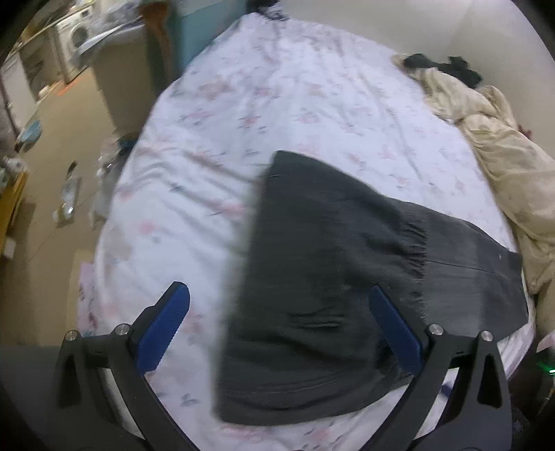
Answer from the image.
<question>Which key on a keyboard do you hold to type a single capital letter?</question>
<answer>The Shift key</answer>
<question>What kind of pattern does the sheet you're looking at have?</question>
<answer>It has small purplish-grey flower-like prints scattered over white.</answer>
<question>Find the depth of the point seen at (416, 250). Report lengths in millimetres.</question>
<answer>Approx. 204 mm.</answer>
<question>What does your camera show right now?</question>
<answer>A dark grey garment lies partly folded on a white patterned sheet, with cream fabric bunched at the right and my gripper's fingers at the bottom.</answer>
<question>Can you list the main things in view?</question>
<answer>Dark garment, patterned sheet, cream fabric, gripper fingers</answer>
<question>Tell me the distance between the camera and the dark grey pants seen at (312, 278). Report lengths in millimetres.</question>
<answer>Approx. 186 mm.</answer>
